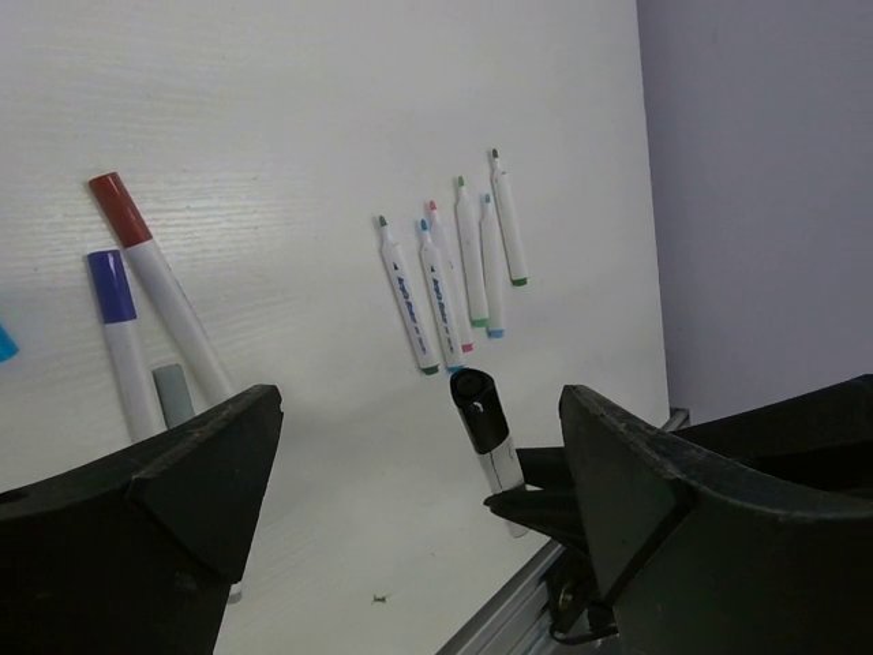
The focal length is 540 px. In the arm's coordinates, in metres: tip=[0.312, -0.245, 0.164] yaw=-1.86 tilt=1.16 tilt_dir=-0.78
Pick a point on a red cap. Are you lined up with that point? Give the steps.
Red cap: at (107, 187)
Where the gripper would land if lowered straight down: (419, 393)
Offset right in the picture ≈ -0.040 m
Offset up in the picture ≈ 0.081 m
Picture right, in the arm's axes = (cos(yaw), sin(yaw)) = (cos(-1.86), sin(-1.86)) = (-0.285, -0.958)
Picture up, in the arm's axes = (-sin(yaw), cos(yaw)) = (0.958, -0.285)
Move = offset right * picture right + offset up * picture up = -0.040 * (-0.285, -0.958) + 0.081 * (0.958, -0.285) = (0.089, 0.015) m
Goal = tip + move = (0.312, -0.245) + (0.089, 0.015) = (0.401, -0.230) m
Distance to move = sqrt(0.089^2 + 0.015^2) = 0.090 m
Lined up (within 0.02 m)? 0.090 >= 0.02, so no
